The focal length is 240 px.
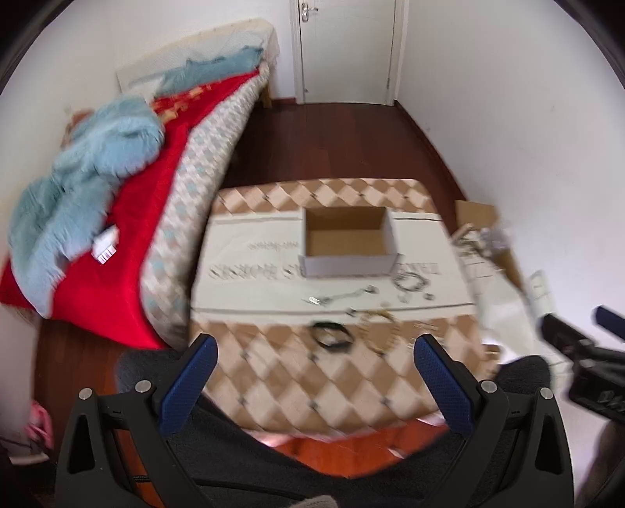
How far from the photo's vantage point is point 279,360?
37.9cm

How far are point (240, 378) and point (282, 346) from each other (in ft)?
0.307

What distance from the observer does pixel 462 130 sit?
39.02 inches

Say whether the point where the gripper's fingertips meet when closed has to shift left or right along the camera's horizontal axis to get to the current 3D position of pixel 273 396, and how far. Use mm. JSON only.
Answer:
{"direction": "left", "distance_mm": 68}

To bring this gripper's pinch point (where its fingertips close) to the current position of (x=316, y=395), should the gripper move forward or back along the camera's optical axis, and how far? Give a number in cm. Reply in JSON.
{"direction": "forward", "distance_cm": 21.8}

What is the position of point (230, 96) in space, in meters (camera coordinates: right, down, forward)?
(-0.446, -0.891, 0.981)

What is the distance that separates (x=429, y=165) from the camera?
1.370m

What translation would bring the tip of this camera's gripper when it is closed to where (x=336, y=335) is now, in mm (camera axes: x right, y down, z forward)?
(37, 87, 270)

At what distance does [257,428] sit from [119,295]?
0.407 meters

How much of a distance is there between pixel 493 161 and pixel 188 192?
48.73 inches

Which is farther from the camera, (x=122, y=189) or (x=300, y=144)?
(x=300, y=144)

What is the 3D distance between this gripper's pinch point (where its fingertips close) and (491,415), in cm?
10.0

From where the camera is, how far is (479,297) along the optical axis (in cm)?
67.6

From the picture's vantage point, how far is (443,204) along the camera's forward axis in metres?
1.184

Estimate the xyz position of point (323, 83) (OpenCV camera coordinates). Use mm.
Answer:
(78, -1650, 1714)

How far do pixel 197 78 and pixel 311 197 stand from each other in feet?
5.325

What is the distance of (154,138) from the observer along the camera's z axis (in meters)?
0.579

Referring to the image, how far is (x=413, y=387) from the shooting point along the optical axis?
345 mm

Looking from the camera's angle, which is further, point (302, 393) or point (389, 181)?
point (389, 181)

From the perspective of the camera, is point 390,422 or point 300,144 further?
point 300,144

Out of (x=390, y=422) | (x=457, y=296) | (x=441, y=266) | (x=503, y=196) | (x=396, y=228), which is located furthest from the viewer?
(x=503, y=196)

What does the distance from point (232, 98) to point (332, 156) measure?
28.04 inches

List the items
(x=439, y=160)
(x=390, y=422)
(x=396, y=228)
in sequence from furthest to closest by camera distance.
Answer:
1. (x=439, y=160)
2. (x=396, y=228)
3. (x=390, y=422)

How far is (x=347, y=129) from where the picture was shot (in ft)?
5.241

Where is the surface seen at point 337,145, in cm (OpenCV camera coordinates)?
(15.2, -80.0, 146.6)

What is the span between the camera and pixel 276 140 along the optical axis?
1527mm

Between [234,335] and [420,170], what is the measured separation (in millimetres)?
1439
